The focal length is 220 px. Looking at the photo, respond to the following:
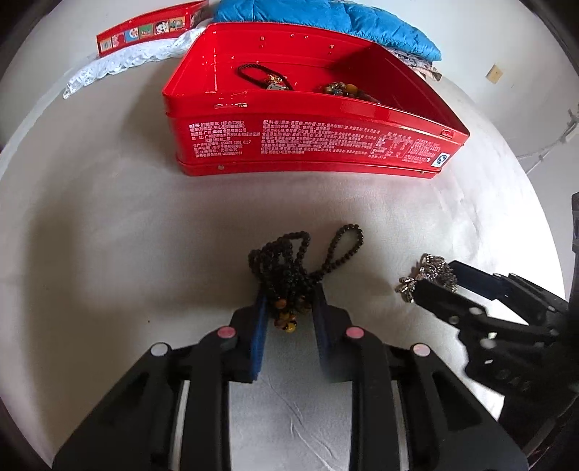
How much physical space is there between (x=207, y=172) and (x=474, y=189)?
308 mm

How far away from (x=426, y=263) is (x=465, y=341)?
80 millimetres

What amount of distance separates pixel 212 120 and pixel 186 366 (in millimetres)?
121

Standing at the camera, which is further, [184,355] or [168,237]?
[168,237]

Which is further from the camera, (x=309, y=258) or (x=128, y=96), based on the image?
(x=128, y=96)

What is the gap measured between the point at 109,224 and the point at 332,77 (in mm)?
322

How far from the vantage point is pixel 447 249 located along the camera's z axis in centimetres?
16.1

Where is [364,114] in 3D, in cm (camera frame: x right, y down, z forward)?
(4.6, -7.8, 12.0)

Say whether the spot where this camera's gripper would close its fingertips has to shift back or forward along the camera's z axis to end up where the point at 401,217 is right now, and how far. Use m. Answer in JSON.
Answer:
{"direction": "forward", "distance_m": 0.034}

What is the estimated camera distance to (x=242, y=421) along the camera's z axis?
91mm

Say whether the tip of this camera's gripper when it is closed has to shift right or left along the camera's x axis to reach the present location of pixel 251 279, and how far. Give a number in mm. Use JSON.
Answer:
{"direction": "left", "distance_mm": 23}

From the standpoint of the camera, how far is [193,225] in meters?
0.13

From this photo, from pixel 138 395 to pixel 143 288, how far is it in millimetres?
82

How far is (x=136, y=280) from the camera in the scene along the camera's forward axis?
112 millimetres

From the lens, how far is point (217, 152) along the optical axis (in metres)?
0.13

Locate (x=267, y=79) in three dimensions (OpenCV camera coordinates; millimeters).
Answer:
(-27, -186, 213)

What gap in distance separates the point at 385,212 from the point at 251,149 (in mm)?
110

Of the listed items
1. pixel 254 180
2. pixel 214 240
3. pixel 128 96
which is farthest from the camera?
pixel 128 96

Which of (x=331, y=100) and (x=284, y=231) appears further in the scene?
(x=284, y=231)

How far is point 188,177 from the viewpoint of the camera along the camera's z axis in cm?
14.8

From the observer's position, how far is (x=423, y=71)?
12.85 inches

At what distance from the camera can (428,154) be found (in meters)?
0.16

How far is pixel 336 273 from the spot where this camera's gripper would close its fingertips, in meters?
0.03

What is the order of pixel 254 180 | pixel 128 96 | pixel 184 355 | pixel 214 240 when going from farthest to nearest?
pixel 128 96
pixel 254 180
pixel 214 240
pixel 184 355

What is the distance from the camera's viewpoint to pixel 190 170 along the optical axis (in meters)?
0.14

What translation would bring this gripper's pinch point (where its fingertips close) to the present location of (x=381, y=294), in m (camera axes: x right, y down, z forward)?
(0.061, 0.002, 0.005)

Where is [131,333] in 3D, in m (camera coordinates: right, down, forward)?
(-0.095, 0.057, 0.099)
